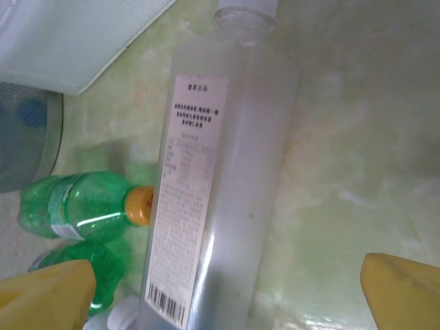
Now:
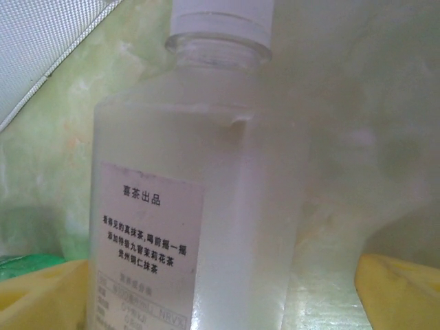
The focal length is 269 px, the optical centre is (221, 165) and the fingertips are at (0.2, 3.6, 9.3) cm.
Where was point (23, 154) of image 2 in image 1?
[102, 105]
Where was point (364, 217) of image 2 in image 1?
[330, 130]
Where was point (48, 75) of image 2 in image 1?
[127, 46]
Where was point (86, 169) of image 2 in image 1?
[148, 113]
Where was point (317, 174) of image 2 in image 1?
[303, 104]
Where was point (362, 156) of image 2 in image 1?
[331, 90]
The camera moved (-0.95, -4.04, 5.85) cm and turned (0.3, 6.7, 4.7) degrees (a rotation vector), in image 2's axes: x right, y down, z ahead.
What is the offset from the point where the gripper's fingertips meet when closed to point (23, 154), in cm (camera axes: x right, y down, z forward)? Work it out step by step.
Same point in image 1: (102, 105)
Lens distortion: small
Without the rotation = (102, 105) rotated by (-0.3, -6.7, -4.7) degrees = (57, 115)
Shift in y = 115 − 154 = -39 px
Pixels from centre = 115 − 165 = -50 px
Depth = (focal length × move down − pixels from centre × move ahead) ÷ shift = (269 × (-4.04) − (-50) × 5.85) ÷ (-39) = (-1086.76 − (-292.5)) ÷ (-39) = -794.26 ÷ (-39) = 20.4 cm
Right of the camera ≈ -15.2 cm
Down from the camera ≈ -0.9 cm
From the fingertips = (right, down, depth) − fingertips = (-15.2, -0.9, 20.4) − (0.2, 3.6, 9.3) = (-15.4, -4.5, 11.1) cm
Would closing now pinch that exact spot? no
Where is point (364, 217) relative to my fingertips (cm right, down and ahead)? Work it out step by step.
Same point in image 1: (330, 130)
Lens distortion: small
Without the rotation = (330, 130) rotated by (-0.3, -6.7, -4.7) degrees = (292, 126)
Shift in y = 126 − 217 = -91 px
Pixels from centre = 126 − 165 = -39 px
Depth = (focal length × move down − pixels from centre × move ahead) ÷ shift = (269 × (-4.04) − (-39) × 5.85) ÷ (-91) = (-1086.76 − (-228.15)) ÷ (-91) = -858.61 ÷ (-91) = 9.4 cm
Right of the camera = (x − centre x) × depth ÷ focal length = (364 − 221) × 9.4 ÷ 269 = 5.0 cm
Down from the camera = (y − centre y) × depth ÷ focal length = (217 − 165) × 9.4 ÷ 269 = 1.8 cm
From the fingertips = (right, down, depth) − fingertips = (5.0, 1.8, 9.4) − (0.2, 3.6, 9.3) = (4.8, -1.8, 0.1) cm
Would closing now pinch that exact spot? maybe
